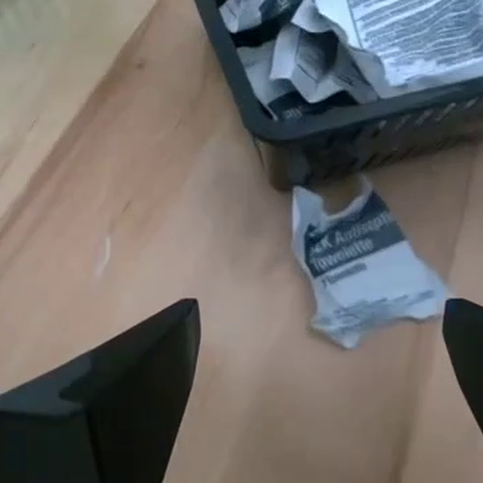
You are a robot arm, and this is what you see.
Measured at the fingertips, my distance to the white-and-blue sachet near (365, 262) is 3.1 centimetres.
